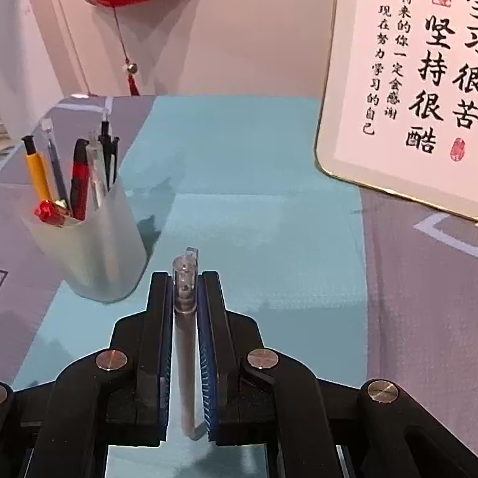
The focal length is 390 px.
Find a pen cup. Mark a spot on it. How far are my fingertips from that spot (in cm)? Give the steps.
Where the fingertips would meet: pixel (186, 289), depth ≈ 12.9 cm
Pen cup: pixel (99, 253), depth ≈ 26.5 cm
Ahead = object depth - fingertip depth = 26.5 - 12.9 = 13.6 cm
Right of the fingertips ≈ -5.9 cm
Down from the fingertips ≈ 1.4 cm
Total distance = √(ahead² + right² + down²) = √(13.6² + (-5.9)² + 1.4²) = 14.9 cm
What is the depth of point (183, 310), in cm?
11.8
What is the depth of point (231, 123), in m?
0.46
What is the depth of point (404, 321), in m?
0.24
